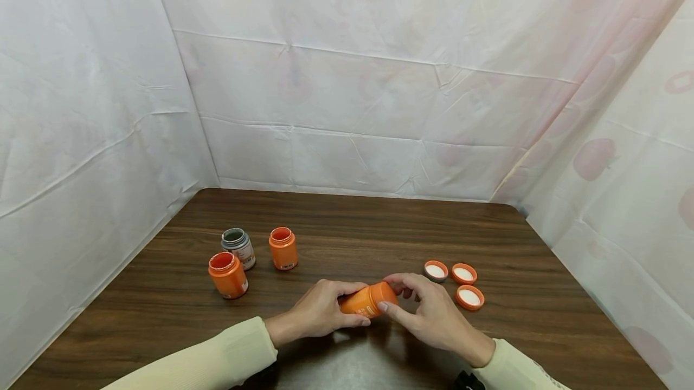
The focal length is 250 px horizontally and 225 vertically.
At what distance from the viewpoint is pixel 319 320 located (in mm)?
364

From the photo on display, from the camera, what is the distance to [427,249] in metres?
0.621

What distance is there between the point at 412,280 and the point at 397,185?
421 millimetres

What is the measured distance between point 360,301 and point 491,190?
59.3 centimetres

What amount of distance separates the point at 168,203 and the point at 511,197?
97.5cm

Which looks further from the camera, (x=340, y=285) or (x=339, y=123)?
(x=339, y=123)

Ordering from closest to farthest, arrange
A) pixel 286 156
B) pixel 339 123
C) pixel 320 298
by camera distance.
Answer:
pixel 320 298 < pixel 339 123 < pixel 286 156

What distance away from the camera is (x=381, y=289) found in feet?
1.349

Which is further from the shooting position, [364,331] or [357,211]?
[357,211]

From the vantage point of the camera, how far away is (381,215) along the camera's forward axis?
2.370ft

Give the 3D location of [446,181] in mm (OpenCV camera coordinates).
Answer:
(292, -42, 753)

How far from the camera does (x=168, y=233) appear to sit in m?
0.635

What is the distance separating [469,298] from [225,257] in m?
0.472

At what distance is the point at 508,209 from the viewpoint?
776mm

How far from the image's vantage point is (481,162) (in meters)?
0.715

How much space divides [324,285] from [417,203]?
1.565 ft

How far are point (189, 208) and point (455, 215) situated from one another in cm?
76.4

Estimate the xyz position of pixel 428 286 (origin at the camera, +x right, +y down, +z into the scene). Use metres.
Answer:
(0.120, 0.152, 0.377)

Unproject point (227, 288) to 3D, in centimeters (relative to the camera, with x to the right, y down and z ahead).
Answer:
(-22.3, 19.3, 46.5)

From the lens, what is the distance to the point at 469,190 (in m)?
0.778

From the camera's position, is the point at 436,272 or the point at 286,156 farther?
the point at 286,156

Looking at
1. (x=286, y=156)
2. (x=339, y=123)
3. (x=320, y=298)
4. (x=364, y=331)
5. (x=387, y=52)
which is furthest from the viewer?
(x=286, y=156)

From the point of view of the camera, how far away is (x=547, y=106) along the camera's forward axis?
618mm
